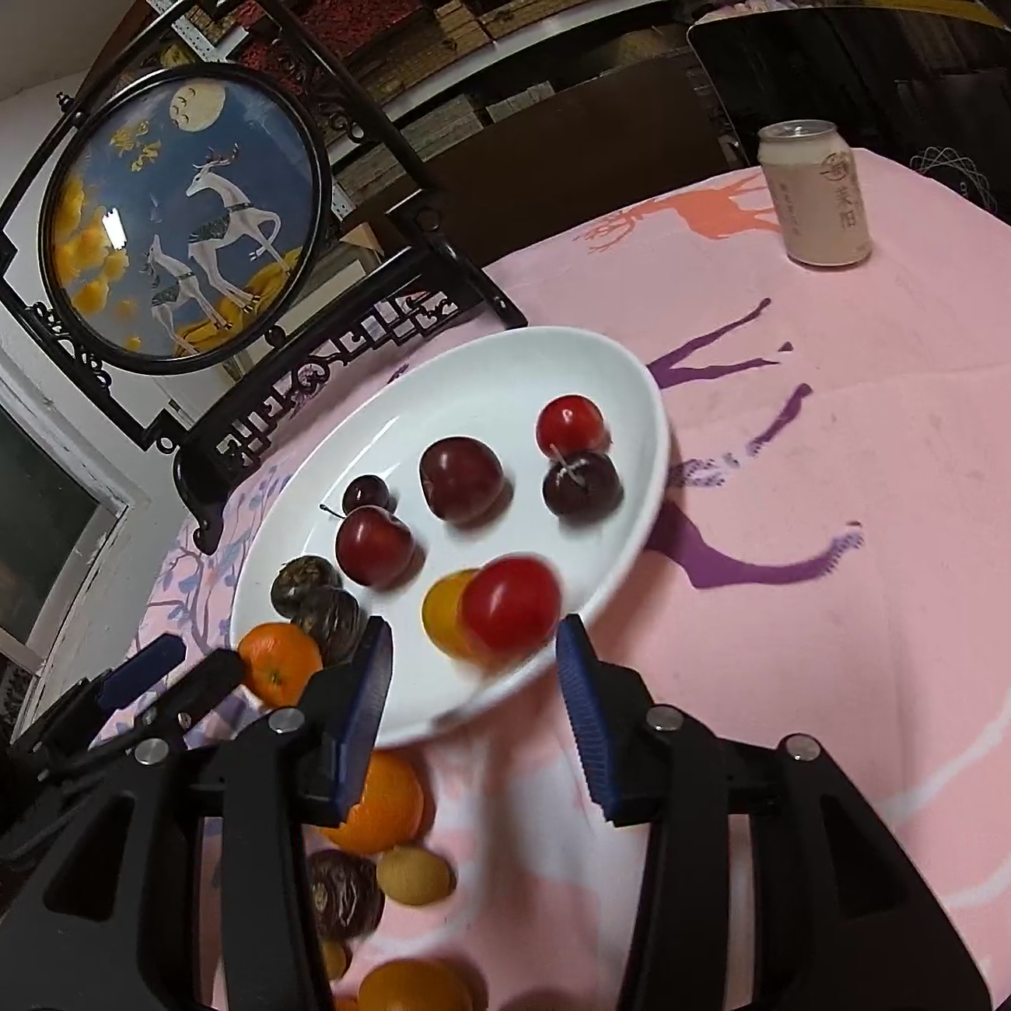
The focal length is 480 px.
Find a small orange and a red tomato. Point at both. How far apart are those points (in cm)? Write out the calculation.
Small orange: pixel (387, 816), depth ≈ 13.7 cm
Red tomato: pixel (512, 602), depth ≈ 14.1 cm
Offset in the image plane ≈ 8.7 cm
Depth offset = 14.1 − 13.7 = 0.4 cm
Total distance = √(offset in the image plane² + depth offset²) = √(8.7² + 0.4²) = 8.7 cm
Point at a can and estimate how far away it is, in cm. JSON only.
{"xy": [806, 159], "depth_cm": 16.4}
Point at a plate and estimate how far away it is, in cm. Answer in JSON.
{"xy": [486, 391], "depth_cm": 29.6}
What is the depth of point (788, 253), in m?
0.239
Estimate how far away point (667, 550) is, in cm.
17.3
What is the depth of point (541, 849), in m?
0.126
